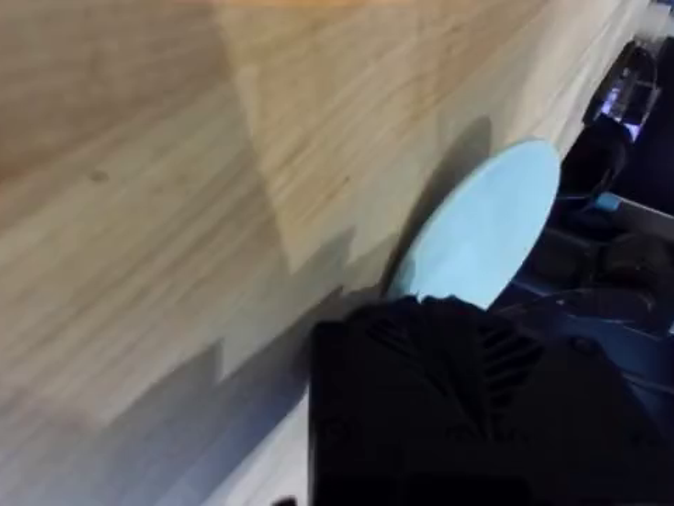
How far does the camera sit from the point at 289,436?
18.6 centimetres
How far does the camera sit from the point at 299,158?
10.3 centimetres
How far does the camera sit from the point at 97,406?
7.8 centimetres
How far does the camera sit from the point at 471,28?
16.5 centimetres
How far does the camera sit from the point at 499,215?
21.9 centimetres
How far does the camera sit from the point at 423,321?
16.2 centimetres
